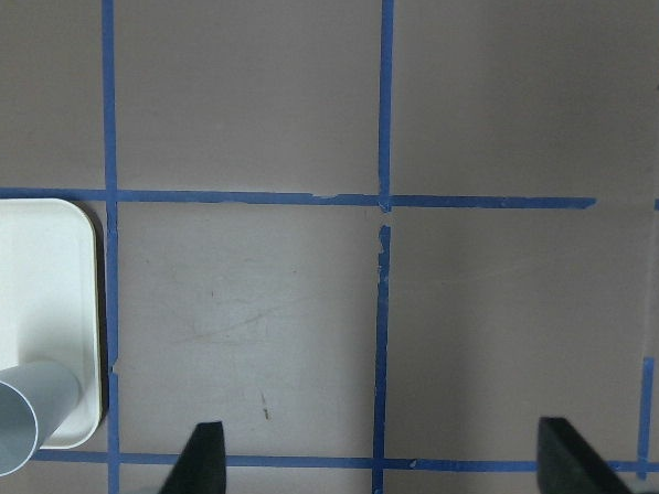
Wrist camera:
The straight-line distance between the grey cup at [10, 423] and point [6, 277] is 12.7 centimeters.
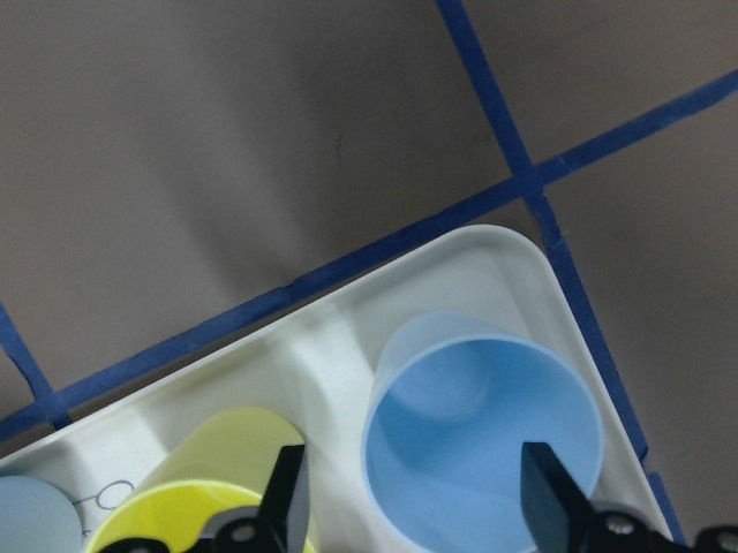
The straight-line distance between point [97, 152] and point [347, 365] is 14.3 centimeters.
